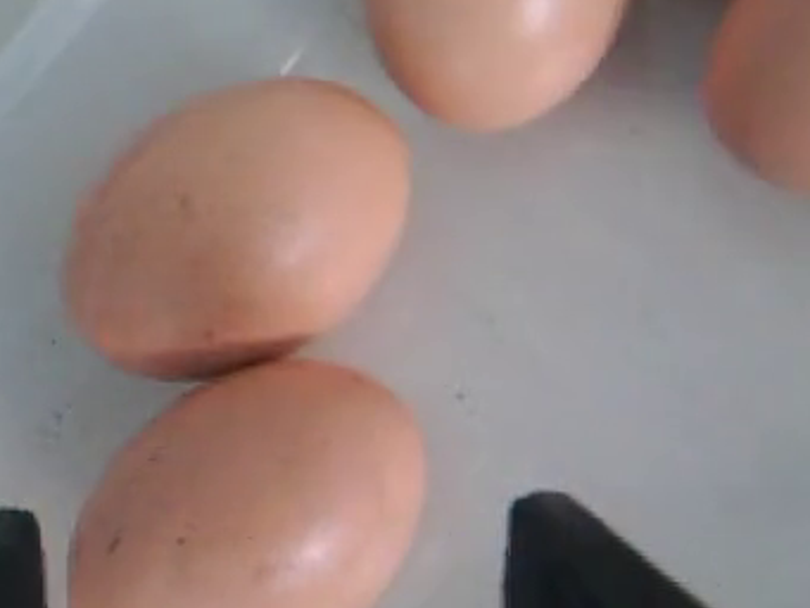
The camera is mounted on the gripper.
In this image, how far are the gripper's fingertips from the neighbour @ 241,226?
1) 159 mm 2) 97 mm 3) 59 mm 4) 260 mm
3) 59 mm
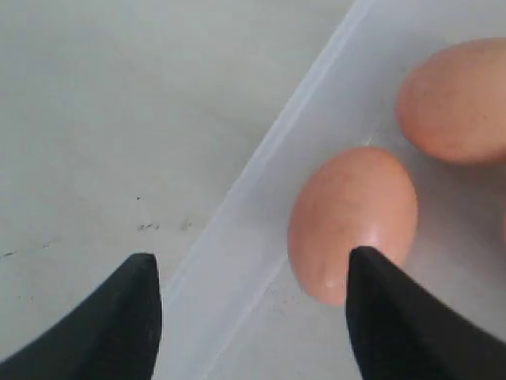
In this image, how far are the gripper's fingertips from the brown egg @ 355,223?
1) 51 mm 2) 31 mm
1) 51 mm
